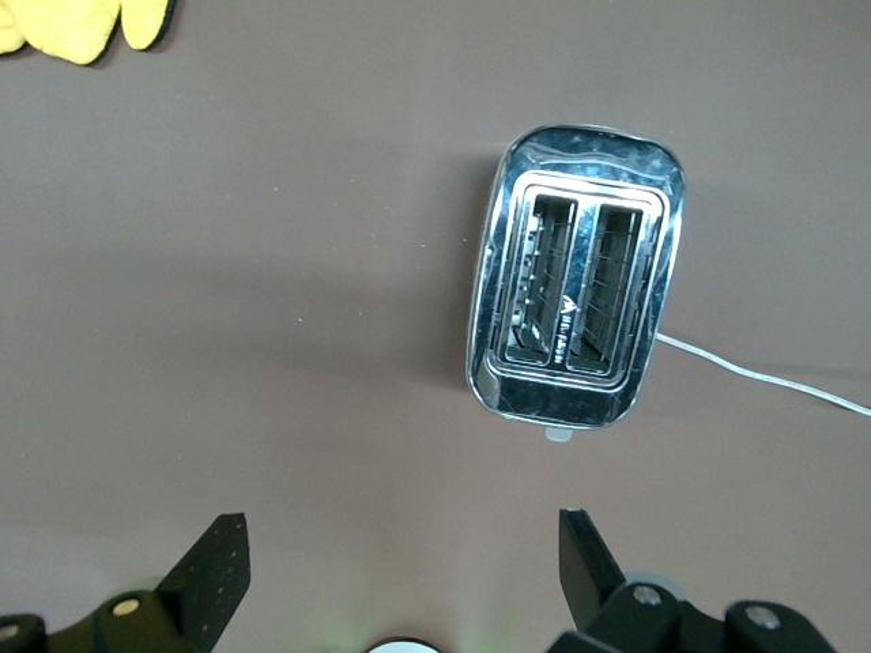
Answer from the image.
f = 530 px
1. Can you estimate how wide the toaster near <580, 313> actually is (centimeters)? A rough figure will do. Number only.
16
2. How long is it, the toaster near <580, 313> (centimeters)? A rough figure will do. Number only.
24
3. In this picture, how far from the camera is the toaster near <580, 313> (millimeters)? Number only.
435
